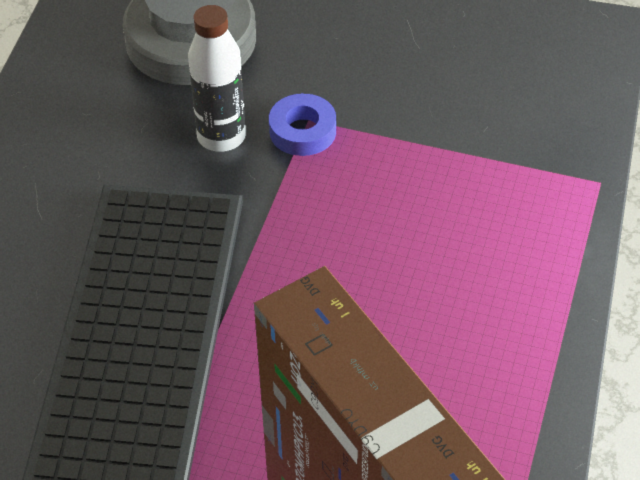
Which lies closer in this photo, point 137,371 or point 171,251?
point 137,371

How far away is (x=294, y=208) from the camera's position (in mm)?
1352

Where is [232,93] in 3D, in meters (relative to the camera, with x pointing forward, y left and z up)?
(1.348, 0.081, 0.135)

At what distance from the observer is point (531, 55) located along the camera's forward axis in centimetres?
147.9

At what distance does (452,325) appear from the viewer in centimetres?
126.6

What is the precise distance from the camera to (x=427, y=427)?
0.874 meters

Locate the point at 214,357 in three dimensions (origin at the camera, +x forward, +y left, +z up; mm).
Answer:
(1248, 90, -100)

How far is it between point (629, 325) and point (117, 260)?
1221mm

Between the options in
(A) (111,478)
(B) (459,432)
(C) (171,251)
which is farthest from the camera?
(C) (171,251)

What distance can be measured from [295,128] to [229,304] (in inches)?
8.68

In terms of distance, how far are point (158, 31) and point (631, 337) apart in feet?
3.687

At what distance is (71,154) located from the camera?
1400mm

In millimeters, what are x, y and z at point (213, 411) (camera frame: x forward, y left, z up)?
(1213, 88, -142)

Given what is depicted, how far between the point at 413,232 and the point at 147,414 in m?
0.304

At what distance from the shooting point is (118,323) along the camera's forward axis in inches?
49.37

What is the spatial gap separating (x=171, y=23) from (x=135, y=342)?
0.352 metres

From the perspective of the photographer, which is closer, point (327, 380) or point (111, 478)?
point (327, 380)

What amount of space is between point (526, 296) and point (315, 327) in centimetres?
40.7

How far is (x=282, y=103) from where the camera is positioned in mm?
1411

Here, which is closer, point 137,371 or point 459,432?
point 459,432

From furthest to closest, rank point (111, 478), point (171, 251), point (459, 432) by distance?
point (171, 251) > point (111, 478) > point (459, 432)

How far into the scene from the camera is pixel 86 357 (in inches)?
48.51

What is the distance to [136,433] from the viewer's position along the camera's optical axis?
3.886 ft
